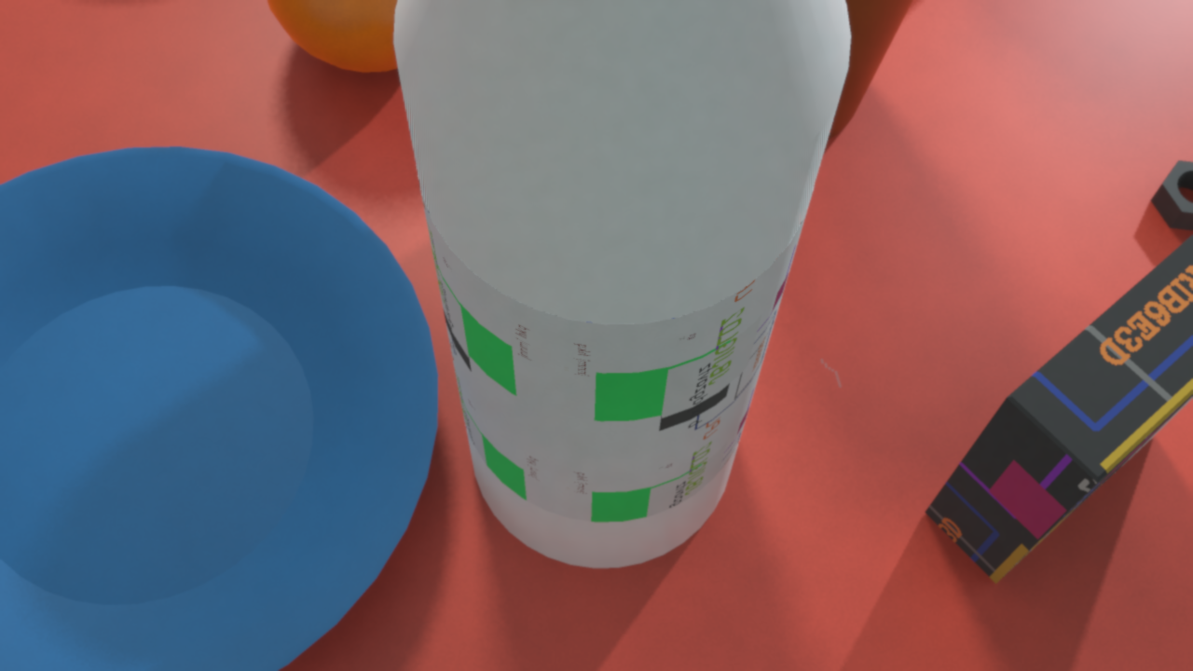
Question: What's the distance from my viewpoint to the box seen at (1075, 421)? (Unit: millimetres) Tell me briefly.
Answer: Along the camera's viewing axis, the box seen at (1075, 421) is 306 millimetres out.

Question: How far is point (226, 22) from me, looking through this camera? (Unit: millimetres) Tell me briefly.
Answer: In camera coordinates, point (226, 22) has a depth of 456 millimetres.

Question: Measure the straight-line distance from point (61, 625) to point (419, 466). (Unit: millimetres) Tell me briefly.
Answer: Going straight from point (61, 625) to point (419, 466) covers 103 millimetres.

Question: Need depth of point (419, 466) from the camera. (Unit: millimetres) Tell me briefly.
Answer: Relative to the camera, point (419, 466) sits at a depth of 362 millimetres.

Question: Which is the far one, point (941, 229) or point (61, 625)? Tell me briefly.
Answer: Depth comparison of point (941, 229) and point (61, 625): the farther is point (941, 229).

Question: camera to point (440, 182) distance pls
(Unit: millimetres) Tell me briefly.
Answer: The distance from the camera to point (440, 182) is 225 millimetres.

